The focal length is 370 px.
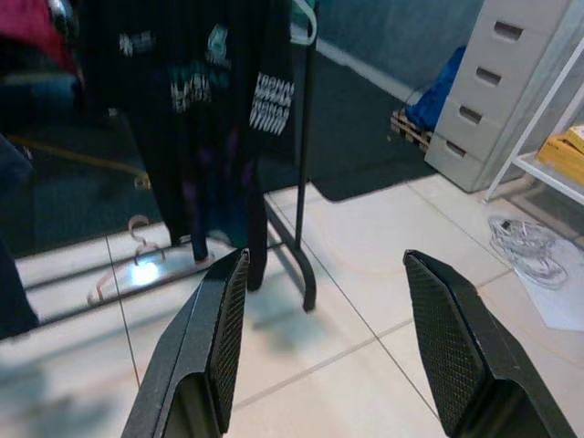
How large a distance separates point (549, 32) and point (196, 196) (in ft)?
3.578

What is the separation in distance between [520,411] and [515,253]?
1.310 m

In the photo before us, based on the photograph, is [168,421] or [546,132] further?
[546,132]

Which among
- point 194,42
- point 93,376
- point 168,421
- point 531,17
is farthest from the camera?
point 531,17

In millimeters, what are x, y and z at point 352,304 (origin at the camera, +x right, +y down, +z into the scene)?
(159, 240, 982)

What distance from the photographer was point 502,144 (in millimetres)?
1290

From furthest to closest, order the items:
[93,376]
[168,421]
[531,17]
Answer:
1. [531,17]
2. [93,376]
3. [168,421]

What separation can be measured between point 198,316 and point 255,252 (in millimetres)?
661

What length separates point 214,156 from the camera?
2.100 ft

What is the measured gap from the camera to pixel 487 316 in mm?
78

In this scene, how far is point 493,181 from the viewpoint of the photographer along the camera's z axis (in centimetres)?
143.6

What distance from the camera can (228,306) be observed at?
0.085 m

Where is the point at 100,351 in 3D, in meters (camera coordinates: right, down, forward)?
(-0.430, 0.308, 0.823)

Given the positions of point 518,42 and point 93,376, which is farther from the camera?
point 518,42

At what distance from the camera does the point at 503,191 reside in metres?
1.459

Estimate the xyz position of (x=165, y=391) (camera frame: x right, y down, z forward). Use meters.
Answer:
(-0.022, 0.031, 0.065)

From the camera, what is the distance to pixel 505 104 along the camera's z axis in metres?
1.201

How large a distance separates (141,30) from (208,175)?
249 millimetres

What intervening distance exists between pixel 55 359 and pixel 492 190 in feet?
4.677

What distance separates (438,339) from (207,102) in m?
0.569

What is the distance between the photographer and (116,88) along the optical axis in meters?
0.635

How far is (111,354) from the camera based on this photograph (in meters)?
0.820
